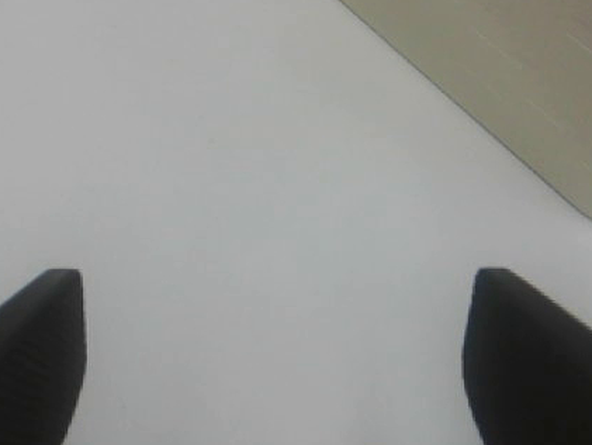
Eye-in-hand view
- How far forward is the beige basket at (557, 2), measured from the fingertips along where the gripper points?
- Projected onto the approach axis, the distance from the fingertips to the beige basket at (557, 2) comes to 24.1 cm.
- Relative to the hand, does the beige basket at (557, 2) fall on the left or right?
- In this image, the beige basket at (557, 2) sits on the gripper's right.
